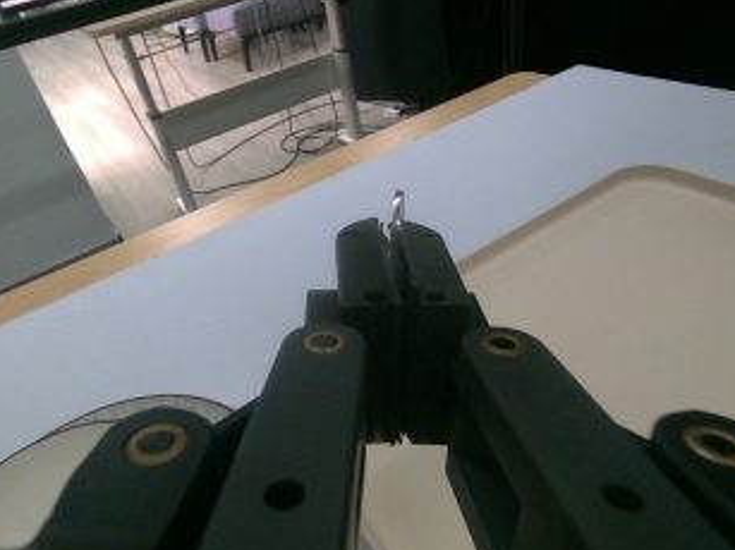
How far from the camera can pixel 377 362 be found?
0.296 feet

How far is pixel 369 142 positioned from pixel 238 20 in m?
3.375

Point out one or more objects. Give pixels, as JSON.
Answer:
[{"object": "thin metal utensil", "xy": [396, 211]}]

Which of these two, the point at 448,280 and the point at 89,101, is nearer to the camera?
the point at 448,280

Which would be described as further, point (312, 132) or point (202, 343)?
point (312, 132)

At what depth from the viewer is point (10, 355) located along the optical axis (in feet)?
1.303

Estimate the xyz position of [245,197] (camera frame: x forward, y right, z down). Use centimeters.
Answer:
(60.1, -14.2, -9.1)

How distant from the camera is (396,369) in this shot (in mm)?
91

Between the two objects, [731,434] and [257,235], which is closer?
[731,434]

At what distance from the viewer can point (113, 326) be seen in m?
0.407

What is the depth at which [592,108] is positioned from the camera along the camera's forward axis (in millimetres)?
596

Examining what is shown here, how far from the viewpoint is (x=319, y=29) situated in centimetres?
368.4

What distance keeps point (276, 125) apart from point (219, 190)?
0.657m

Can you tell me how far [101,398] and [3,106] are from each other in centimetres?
147.3

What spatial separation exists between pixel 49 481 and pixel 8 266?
66.80 inches

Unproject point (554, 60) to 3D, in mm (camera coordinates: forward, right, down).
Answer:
(1519, 539, -620)

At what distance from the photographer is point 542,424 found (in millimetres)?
62

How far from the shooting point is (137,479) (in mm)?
55
